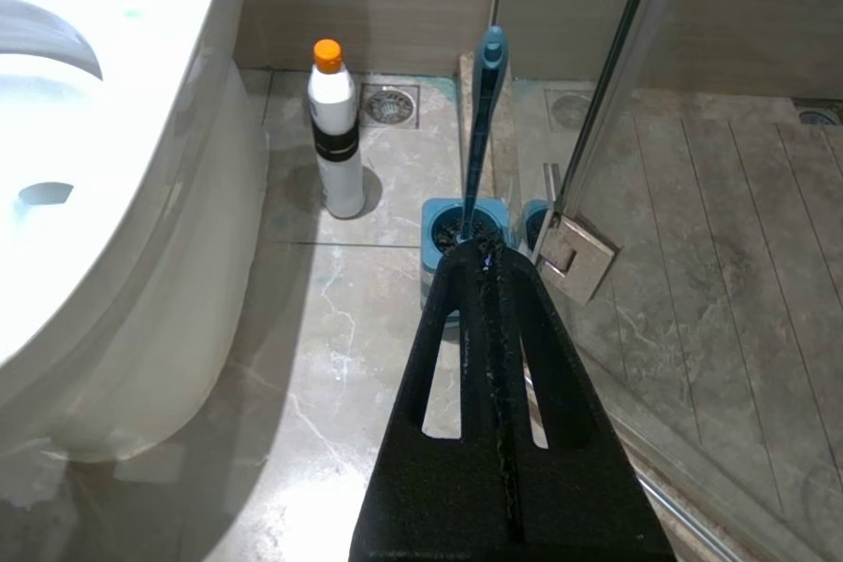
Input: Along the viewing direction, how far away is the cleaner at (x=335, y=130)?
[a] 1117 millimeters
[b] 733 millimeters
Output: b
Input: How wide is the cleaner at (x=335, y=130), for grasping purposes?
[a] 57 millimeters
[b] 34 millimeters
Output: a
